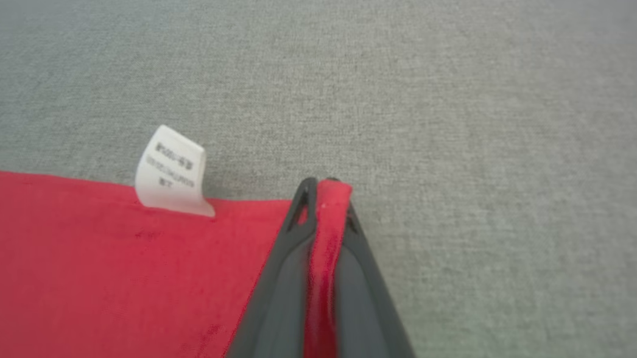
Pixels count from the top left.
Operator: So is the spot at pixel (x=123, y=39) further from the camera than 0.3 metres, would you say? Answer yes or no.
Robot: no
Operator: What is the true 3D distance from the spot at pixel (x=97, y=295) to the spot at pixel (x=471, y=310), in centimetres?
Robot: 11.6 centimetres
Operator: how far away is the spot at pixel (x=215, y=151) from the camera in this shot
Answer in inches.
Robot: Its depth is about 4.7 inches.
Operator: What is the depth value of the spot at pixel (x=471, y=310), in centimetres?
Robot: The camera is 8.8 centimetres from the spot at pixel (x=471, y=310).
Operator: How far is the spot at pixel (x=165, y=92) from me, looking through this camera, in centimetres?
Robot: About 13.9 centimetres.
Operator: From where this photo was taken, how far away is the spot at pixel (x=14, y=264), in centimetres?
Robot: That's 10.0 centimetres.
